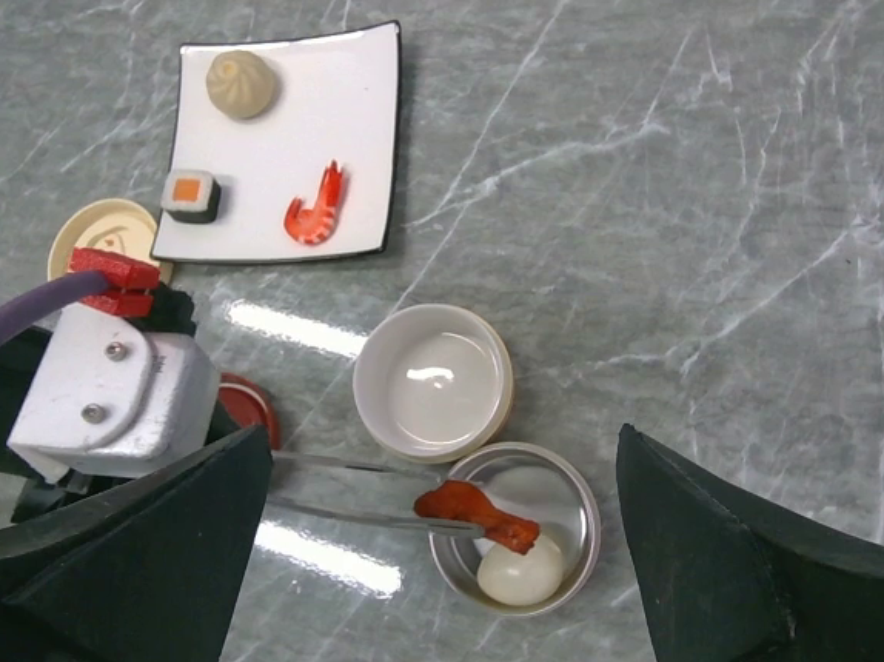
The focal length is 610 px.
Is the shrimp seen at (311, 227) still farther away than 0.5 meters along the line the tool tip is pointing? no
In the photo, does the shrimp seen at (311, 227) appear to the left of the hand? yes
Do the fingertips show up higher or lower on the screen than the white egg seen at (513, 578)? higher
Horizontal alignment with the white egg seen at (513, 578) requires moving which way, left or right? right
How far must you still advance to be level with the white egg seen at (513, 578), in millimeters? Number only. 68
